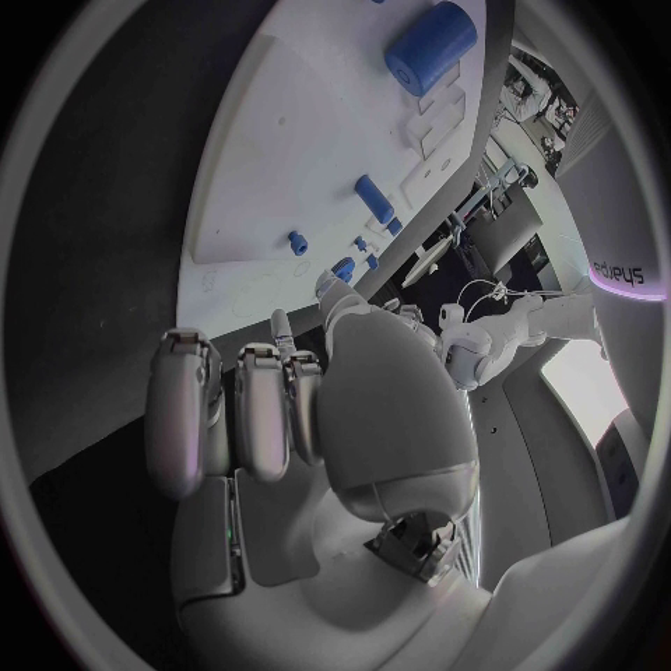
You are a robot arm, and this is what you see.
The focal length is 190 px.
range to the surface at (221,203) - 0.08 m
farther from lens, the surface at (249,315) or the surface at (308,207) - the surface at (249,315)
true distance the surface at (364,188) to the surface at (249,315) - 0.17 m
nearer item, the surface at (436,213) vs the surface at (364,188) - the surface at (364,188)
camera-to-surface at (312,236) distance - 0.17 m
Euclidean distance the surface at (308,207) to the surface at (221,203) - 0.07 m
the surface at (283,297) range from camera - 0.25 m
